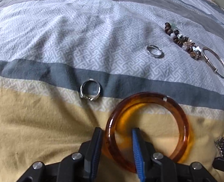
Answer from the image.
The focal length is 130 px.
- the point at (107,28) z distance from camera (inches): 6.1
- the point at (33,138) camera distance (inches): 3.2
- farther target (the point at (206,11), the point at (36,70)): point at (206,11)
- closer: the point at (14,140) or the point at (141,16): point at (14,140)
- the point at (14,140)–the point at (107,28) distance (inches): 6.3
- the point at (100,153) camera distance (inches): 3.4
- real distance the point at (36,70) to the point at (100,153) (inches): 3.8
